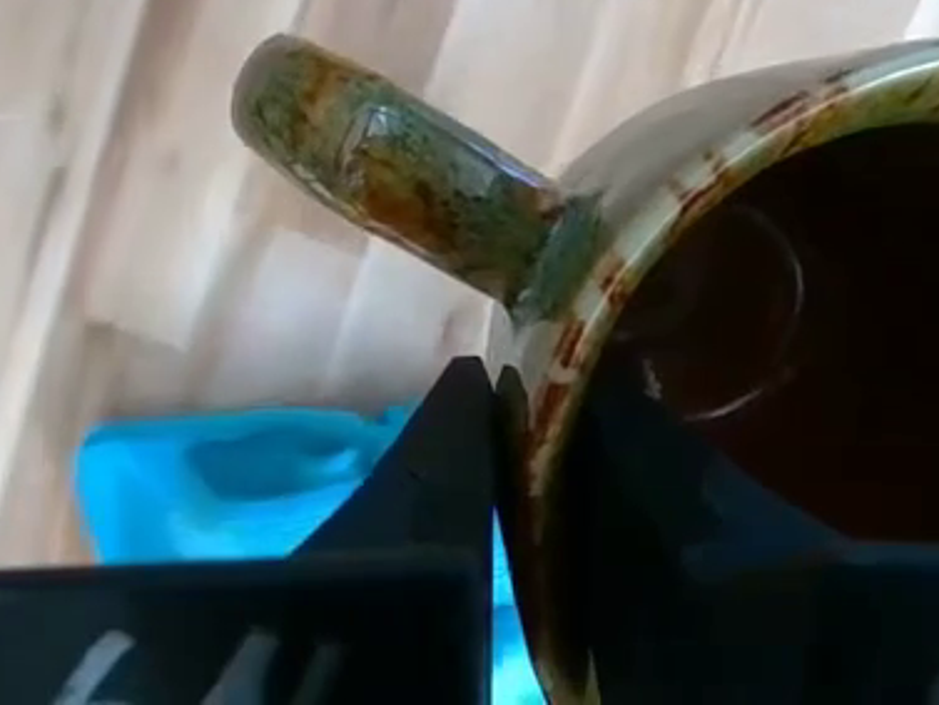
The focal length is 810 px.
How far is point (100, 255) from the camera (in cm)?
25.8
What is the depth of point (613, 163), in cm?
10.9
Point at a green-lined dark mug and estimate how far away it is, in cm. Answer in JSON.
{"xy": [900, 222], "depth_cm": 14.4}
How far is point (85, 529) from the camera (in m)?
0.275
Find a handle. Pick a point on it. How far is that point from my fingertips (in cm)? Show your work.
Where the fingertips would meet: at (534, 398), depth: about 10.9 cm
Handle: at (412, 178), depth: about 10.7 cm
Ahead = object depth - fingertip depth = 10.7 - 10.9 = -0.2 cm
Right of the fingertips: about -1.6 cm
Down from the fingertips: about -2.9 cm
Total distance = sqrt(ahead^2 + right^2 + down^2) = sqrt((-0.2)^2 + (-1.6)^2 + (-2.9)^2) = 3.3 cm
